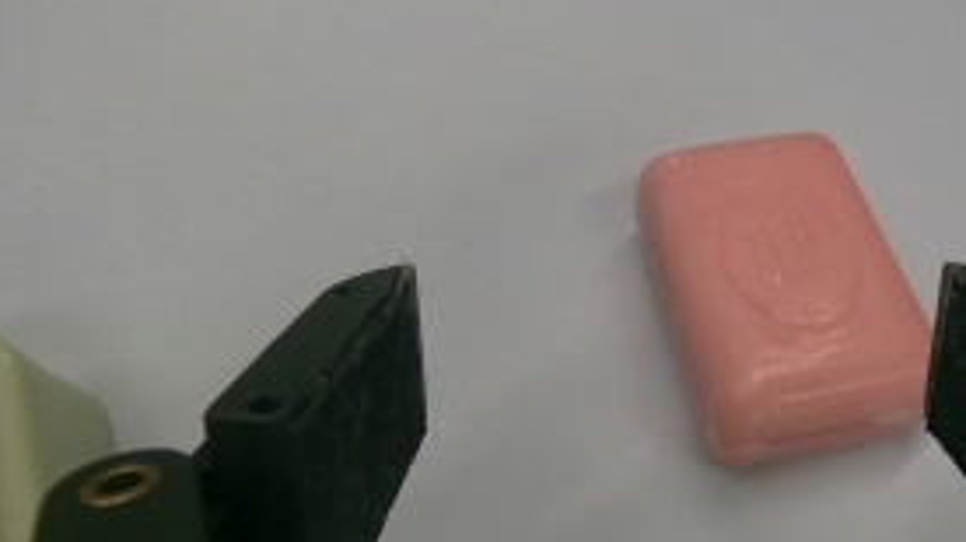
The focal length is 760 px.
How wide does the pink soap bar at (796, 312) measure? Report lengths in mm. Close to 50 millimetres.
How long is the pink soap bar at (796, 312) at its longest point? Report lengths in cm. Best guess, 7.6 centimetres.
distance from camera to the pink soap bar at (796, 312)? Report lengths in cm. Estimated at 16.2 centimetres.
